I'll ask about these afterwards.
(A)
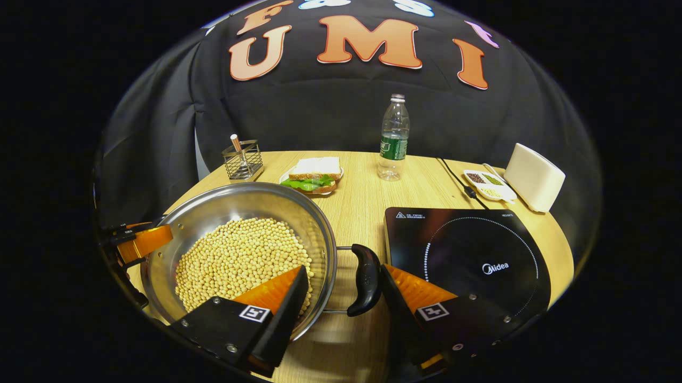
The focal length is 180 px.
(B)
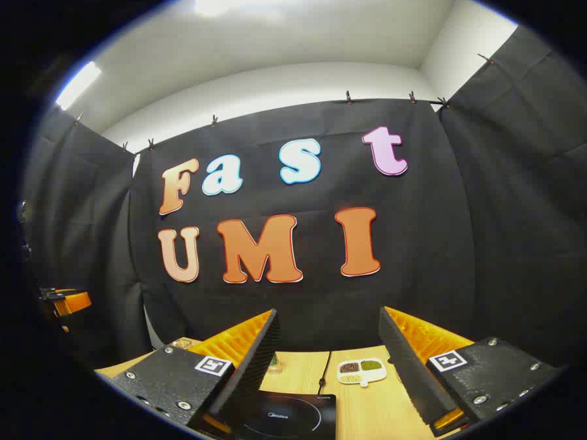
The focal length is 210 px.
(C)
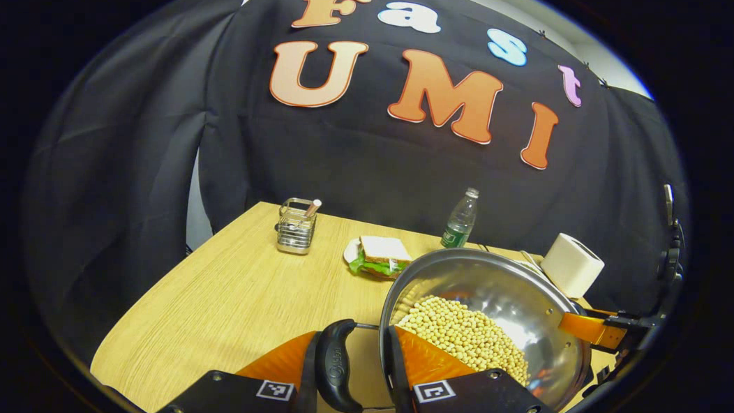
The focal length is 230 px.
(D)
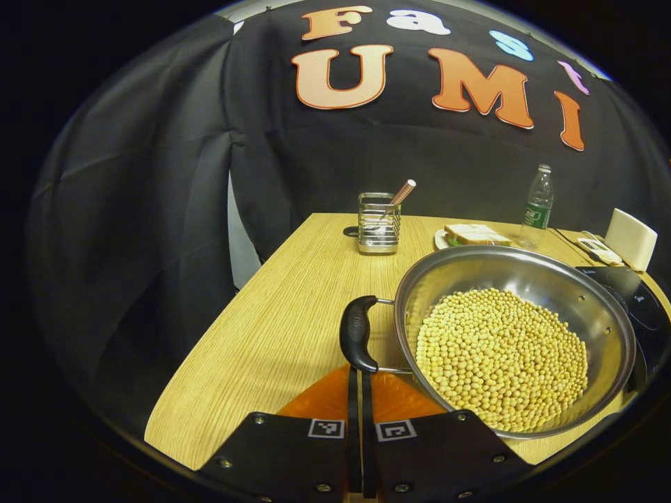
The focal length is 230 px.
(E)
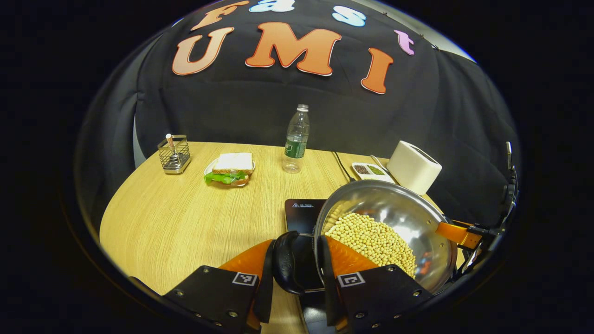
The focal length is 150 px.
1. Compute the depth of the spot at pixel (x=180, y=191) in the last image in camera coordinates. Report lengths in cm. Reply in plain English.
It's about 30.6 cm away.
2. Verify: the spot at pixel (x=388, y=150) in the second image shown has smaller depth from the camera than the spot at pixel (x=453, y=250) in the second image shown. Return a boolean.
false
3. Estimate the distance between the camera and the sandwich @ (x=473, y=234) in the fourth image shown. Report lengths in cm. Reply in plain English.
Close to 37.5 cm.
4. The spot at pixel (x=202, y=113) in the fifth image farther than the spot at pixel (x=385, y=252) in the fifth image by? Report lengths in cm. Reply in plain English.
by 38.7 cm
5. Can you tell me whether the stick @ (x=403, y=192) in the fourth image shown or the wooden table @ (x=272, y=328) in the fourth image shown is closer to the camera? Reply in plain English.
The wooden table is closer to the camera.
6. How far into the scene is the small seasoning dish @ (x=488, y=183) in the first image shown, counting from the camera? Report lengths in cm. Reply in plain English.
Its depth is about 34.2 cm.
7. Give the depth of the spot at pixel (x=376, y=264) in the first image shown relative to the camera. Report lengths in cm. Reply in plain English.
Depth: 12.5 cm.
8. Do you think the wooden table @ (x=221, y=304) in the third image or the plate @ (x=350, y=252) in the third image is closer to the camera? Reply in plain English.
Going with the wooden table.
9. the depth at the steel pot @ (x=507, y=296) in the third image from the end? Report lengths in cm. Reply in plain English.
Around 23.6 cm.
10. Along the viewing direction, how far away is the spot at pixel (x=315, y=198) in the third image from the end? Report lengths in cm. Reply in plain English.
Looks like 80.7 cm.
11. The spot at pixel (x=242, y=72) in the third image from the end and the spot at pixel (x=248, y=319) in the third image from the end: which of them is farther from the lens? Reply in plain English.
The spot at pixel (x=242, y=72) in the third image from the end, by depth.
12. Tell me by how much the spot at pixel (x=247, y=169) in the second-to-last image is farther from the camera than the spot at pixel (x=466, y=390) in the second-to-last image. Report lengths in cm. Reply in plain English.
Depth difference is 55.0 cm.
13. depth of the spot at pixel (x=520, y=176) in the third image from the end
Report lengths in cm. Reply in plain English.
About 68.1 cm.
